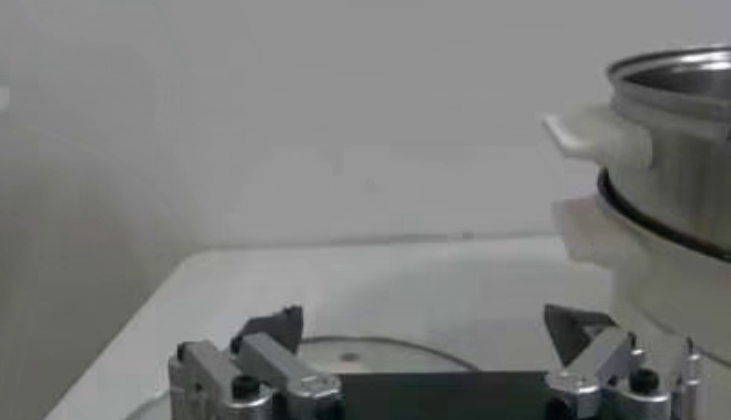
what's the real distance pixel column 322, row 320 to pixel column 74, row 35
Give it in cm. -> approx. 42.1 cm
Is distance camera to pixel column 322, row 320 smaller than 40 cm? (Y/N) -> N
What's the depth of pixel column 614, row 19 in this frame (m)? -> approx. 0.613 m
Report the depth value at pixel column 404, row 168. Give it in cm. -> approx. 68.8 cm
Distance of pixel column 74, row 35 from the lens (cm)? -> approx. 66.5 cm
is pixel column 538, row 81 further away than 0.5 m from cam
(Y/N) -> Y
